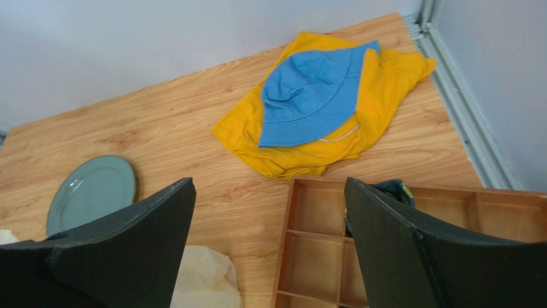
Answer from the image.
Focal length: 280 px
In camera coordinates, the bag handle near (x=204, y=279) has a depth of 36.3 centimeters.
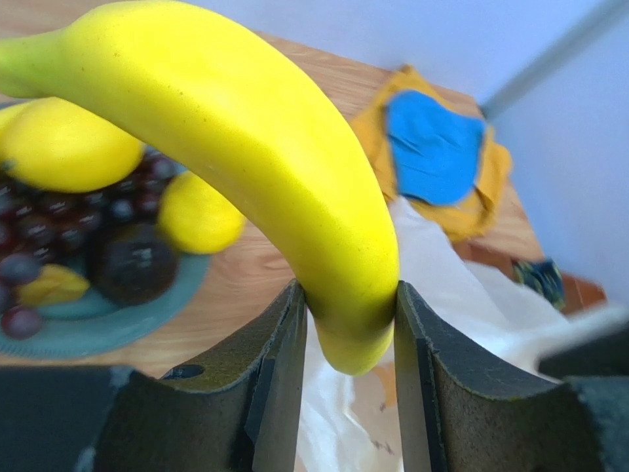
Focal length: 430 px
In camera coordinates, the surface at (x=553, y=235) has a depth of 78.1 centimeters.
